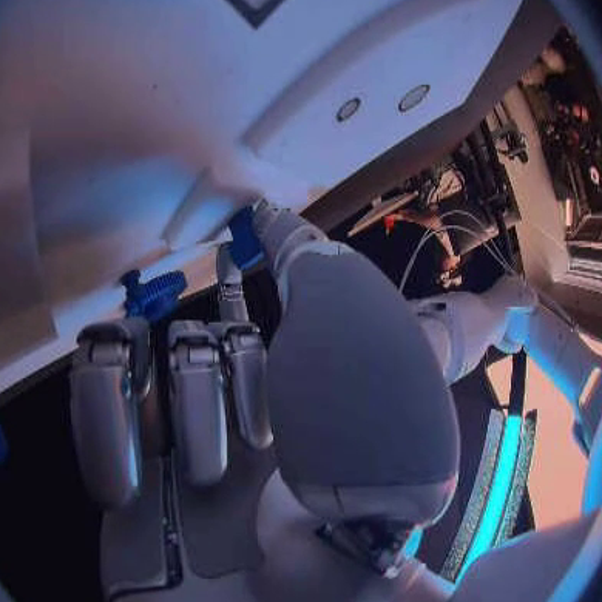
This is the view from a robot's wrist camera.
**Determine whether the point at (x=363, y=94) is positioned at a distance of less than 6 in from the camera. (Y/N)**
Y

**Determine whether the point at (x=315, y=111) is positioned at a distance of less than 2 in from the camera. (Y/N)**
N

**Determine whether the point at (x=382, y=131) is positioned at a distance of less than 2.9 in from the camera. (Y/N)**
N

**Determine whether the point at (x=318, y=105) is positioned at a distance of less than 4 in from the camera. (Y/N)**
Y

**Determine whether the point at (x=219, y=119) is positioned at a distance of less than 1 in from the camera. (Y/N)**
N

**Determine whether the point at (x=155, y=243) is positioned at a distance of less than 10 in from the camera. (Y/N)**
Y

